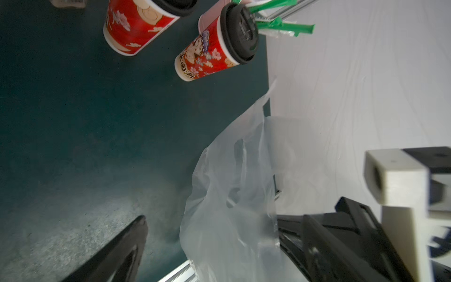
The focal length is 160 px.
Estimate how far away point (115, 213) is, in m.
0.266
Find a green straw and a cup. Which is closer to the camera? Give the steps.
Green straw: pixel (276, 24), depth ≈ 29.6 cm
Cup: pixel (224, 47), depth ≈ 24.2 cm
Comparison: 24.2 < 29.6
Closer: cup
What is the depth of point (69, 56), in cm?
23.3
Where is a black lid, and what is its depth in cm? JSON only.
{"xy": [238, 26], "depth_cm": 23.3}
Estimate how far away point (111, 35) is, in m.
0.243
